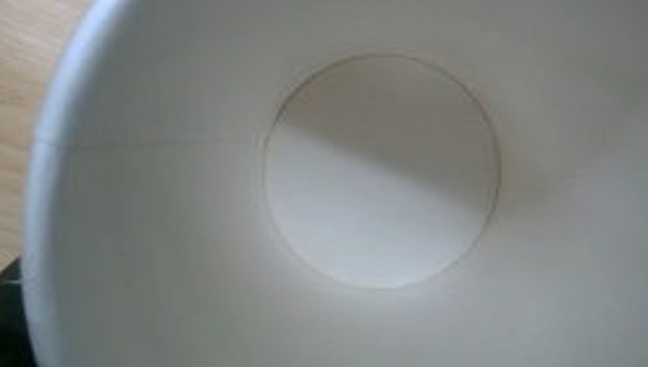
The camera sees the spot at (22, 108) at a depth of 215 mm.
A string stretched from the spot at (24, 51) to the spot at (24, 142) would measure 35 mm.
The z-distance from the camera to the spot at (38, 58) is 217 mm.
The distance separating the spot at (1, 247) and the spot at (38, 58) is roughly 68 mm.
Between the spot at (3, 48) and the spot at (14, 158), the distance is 42 mm.
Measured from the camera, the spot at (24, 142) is 213 mm away.
